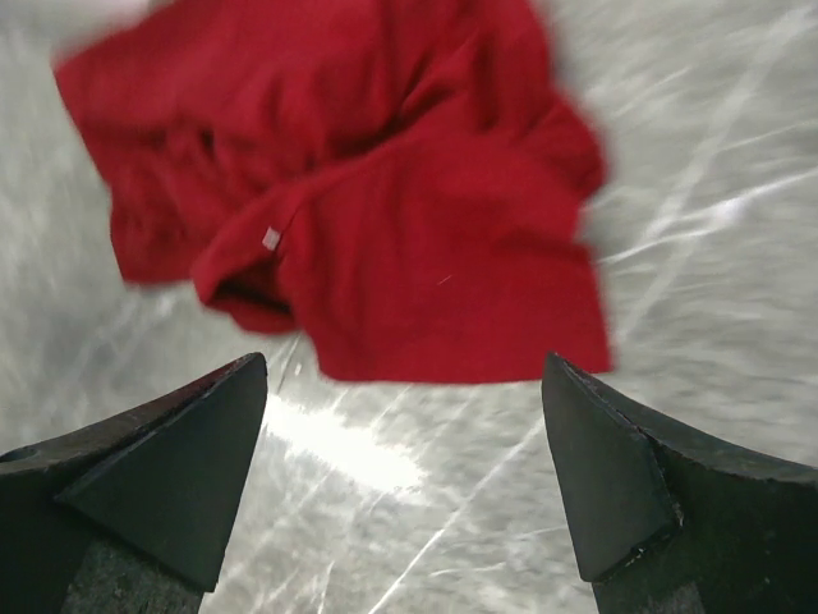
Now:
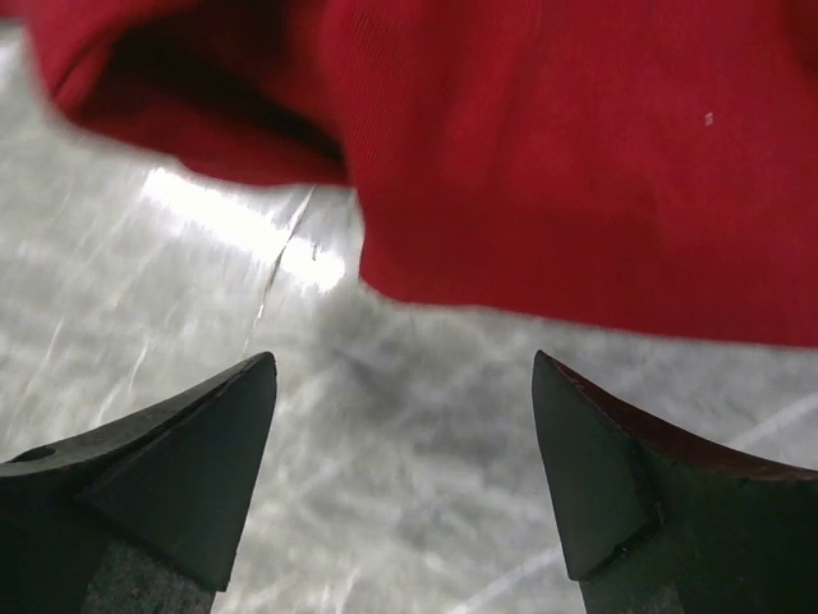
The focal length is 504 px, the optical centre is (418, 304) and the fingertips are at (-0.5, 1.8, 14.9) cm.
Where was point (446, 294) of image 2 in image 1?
[363, 374]
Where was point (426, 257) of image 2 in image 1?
[343, 354]
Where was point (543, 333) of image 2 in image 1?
[414, 391]
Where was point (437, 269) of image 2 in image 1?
[351, 360]
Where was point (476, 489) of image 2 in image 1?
[393, 491]
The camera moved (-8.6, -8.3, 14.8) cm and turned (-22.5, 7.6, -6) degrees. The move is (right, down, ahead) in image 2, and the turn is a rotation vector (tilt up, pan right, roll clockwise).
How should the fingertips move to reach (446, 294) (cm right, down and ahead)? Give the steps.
Same point in image 1: (363, 374)
Lens distortion: small
Corrected for the turn = (363, 374) rotated by (22.5, -7.6, 6) degrees = (294, 162)
Shift in x = 294 - 446 = -152 px
Pixels from centre = 294 - 418 = -124 px
Depth = (focal length × move right - pixels from centre × move ahead) / shift = (504 × (-8.6) - (-124) × 14.8) / (-152) = (-4334.4 - (-1835.2)) / (-152) = -2499.2 / (-152) = 16.4 cm
Right of the camera = (x - centre x) × depth / focal length = (446 - 418) × 16.4 / 504 = 0.9 cm
Down from the camera = (y - centre y) × depth / focal length = (294 - 304) × 16.4 / 504 = -0.3 cm
Offset = (right, down, depth) - fingertips = (0.9, -0.3, 16.4) - (-0.5, 1.8, 14.9) = (1.4, -2.1, 1.5) cm
Is that point where the fingertips would close? no
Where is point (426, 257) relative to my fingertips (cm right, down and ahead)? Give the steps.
Same point in image 1: (343, 354)
Lens distortion: small
Corrected for the turn = (343, 354) rotated by (22.5, -7.6, 6) degrees = (273, 137)
Shift in x = 273 - 426 = -153 px
Pixels from centre = 273 - 418 = -145 px
Depth = (focal length × move right - pixels from centre × move ahead) / shift = (504 × (-8.6) - (-145) × 14.8) / (-153) = (-4334.4 - (-2146)) / (-153) = -2188.4 / (-153) = 14.3 cm
Right of the camera = (x - centre x) × depth / focal length = (426 - 418) × 14.3 / 504 = 0.2 cm
Down from the camera = (y - centre y) × depth / focal length = (257 - 304) × 14.3 / 504 = -1.3 cm
Offset = (right, down, depth) - fingertips = (0.2, -1.3, 14.3) - (-0.5, 1.8, 14.9) = (0.7, -3.1, -0.6) cm
Is that point where the fingertips would close? no
